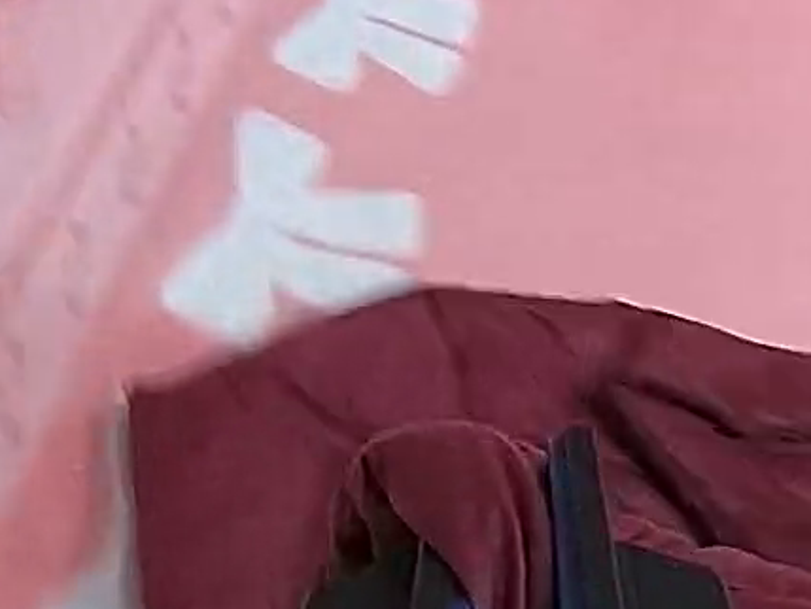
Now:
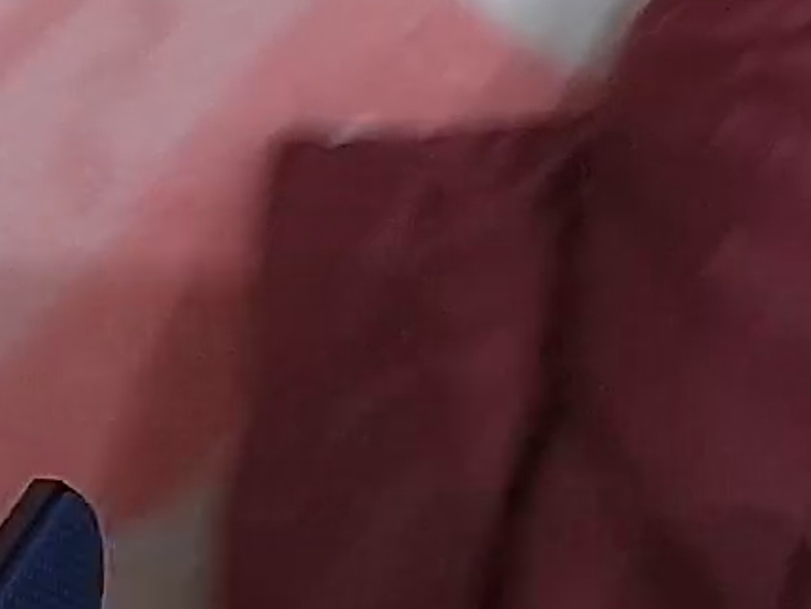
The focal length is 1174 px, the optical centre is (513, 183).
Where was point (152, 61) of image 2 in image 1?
[24, 371]
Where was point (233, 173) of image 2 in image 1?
[78, 417]
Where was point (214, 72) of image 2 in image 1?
[55, 371]
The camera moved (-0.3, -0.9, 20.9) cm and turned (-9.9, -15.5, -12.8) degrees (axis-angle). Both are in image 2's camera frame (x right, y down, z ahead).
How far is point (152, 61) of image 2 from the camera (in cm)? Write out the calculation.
Match in image 1: (24, 371)
Lens distortion: too large to triangulate
Depth ≈ 18.8 cm
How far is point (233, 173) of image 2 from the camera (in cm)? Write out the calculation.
Match in image 1: (78, 417)
Lens distortion: too large to triangulate
Depth ≈ 18.0 cm
